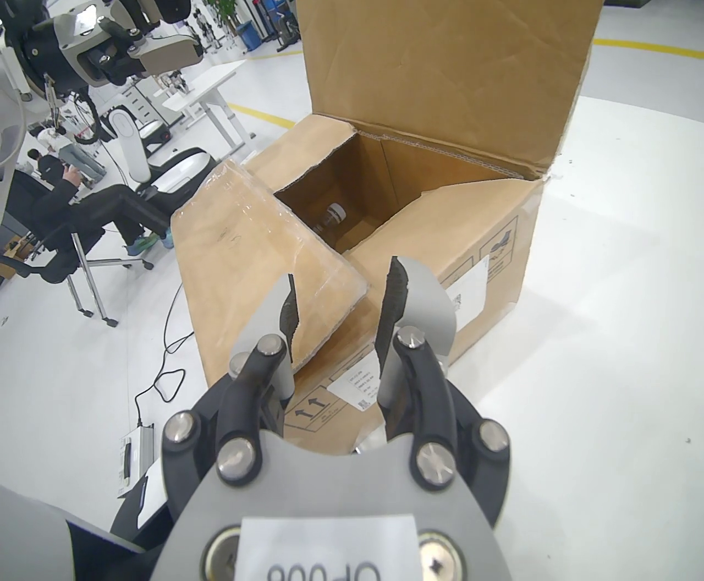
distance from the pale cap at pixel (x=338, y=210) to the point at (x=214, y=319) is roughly 26.4 centimeters
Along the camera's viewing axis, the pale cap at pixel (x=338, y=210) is 40.0 centimeters out.
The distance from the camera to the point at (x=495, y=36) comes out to 13.2 centimeters.
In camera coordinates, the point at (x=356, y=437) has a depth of 23.6 centimeters.
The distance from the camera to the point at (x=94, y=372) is 149.7 centimeters.
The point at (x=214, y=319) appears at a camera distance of 18.8 centimeters.
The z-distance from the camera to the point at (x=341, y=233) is 41.6 centimeters.
